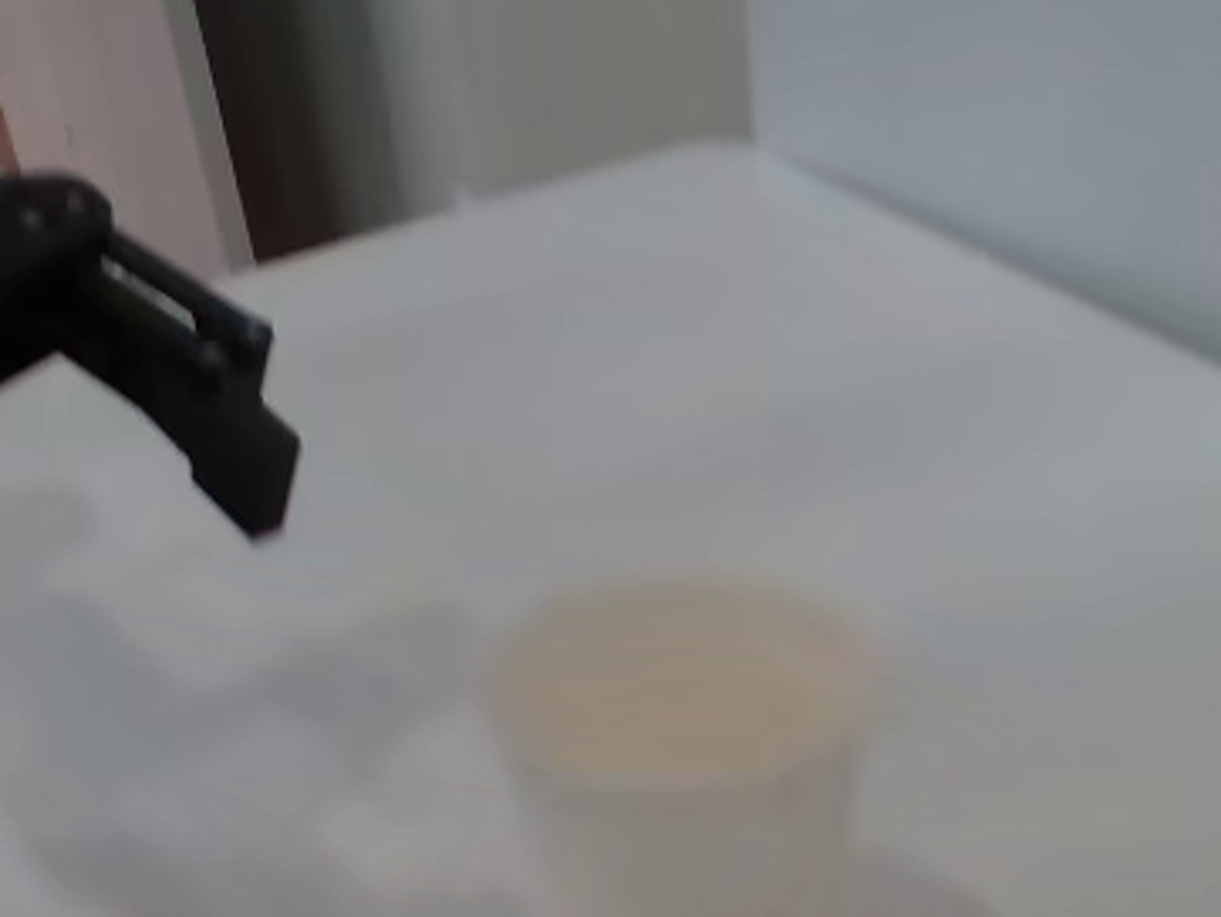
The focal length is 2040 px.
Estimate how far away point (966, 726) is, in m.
0.493
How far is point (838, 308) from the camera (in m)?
0.713
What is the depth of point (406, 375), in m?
0.714
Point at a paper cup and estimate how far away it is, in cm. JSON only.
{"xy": [686, 817], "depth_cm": 36.3}
